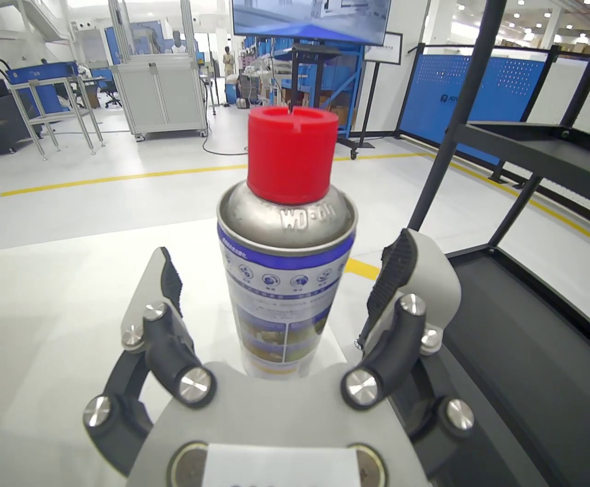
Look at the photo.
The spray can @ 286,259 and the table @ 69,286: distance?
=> 302 millimeters.
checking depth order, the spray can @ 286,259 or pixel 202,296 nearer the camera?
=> The spray can @ 286,259.
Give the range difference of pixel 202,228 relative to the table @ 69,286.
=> 88 millimeters.
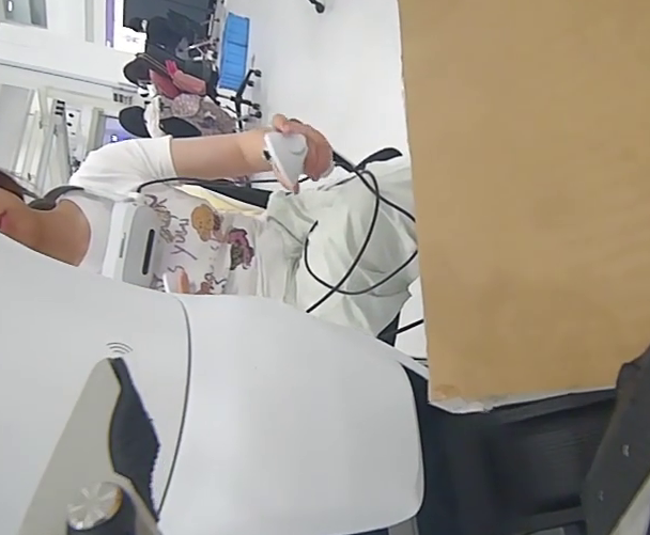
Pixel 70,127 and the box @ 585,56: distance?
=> 6048 millimeters.
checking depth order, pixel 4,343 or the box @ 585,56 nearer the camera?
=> The box @ 585,56.
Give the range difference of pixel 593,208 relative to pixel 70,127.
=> -5337 millimeters.
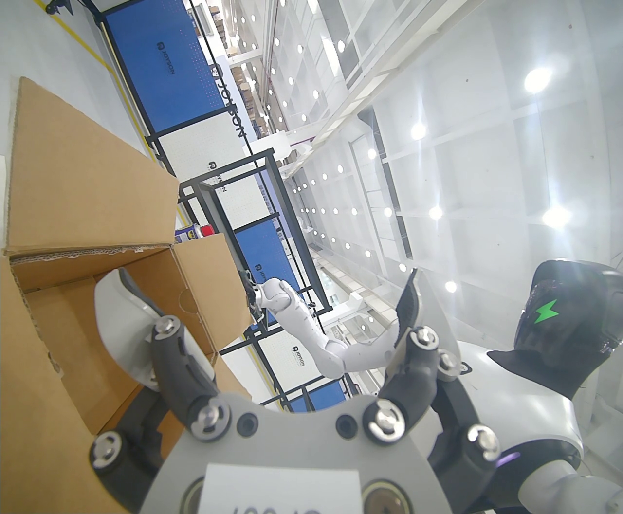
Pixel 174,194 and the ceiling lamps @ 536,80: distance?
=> 4877 millimeters.
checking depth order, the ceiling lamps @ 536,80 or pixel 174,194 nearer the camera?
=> Pixel 174,194.
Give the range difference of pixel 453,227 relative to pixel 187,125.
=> 2405 millimeters.
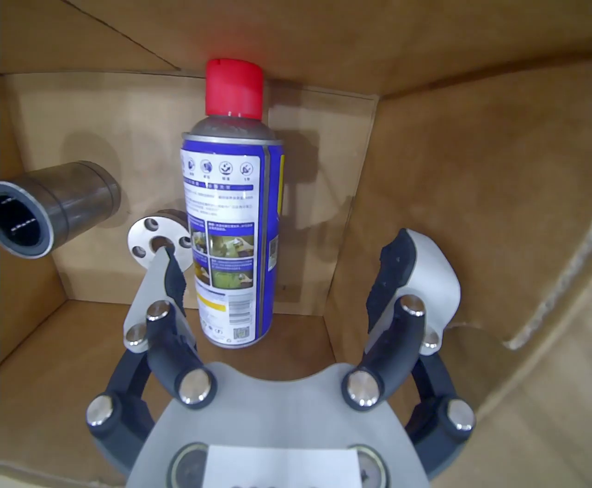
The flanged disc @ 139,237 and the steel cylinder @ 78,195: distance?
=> 49 millimeters.
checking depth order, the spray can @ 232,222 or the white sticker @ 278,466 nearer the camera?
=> The white sticker.
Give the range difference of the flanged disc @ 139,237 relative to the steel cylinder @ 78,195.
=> 32 millimeters.
